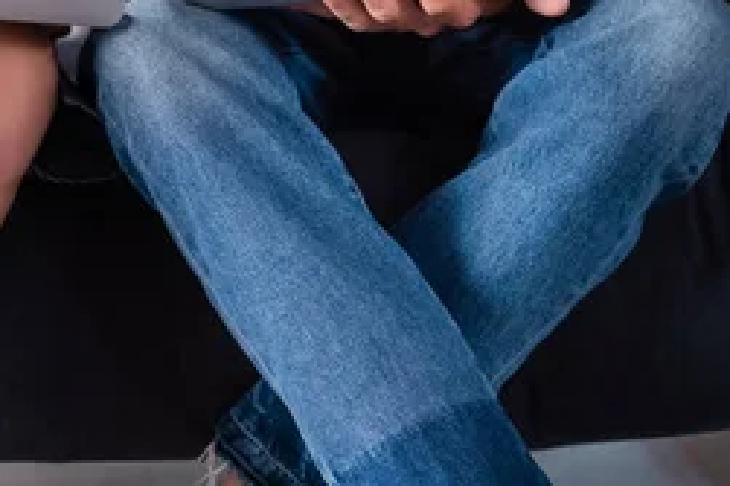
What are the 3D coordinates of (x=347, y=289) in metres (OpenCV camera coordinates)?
(-0.01, 0.02, 1.07)

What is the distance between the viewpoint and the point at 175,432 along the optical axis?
1.25 meters

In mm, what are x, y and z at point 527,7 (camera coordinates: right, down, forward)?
(100, -144, 1285)

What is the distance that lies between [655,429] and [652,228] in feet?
0.42

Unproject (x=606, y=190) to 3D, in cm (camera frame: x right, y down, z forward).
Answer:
(13, -3, 115)

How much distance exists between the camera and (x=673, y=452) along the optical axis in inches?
72.8

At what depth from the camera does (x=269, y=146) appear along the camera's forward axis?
112 centimetres

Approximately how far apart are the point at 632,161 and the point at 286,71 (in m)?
0.23

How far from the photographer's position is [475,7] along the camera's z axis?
1171 mm

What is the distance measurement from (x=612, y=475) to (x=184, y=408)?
2.09 ft

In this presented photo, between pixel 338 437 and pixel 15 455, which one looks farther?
pixel 15 455

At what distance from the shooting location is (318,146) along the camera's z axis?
3.73 feet

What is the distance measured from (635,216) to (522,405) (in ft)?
0.53

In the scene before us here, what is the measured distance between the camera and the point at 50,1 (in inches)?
42.6

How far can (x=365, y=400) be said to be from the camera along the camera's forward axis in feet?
3.42

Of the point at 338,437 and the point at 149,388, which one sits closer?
the point at 338,437

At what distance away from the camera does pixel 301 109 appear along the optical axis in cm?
117

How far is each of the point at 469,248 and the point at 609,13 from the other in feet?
0.59

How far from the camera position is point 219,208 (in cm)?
111

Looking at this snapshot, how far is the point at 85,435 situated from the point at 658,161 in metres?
0.38
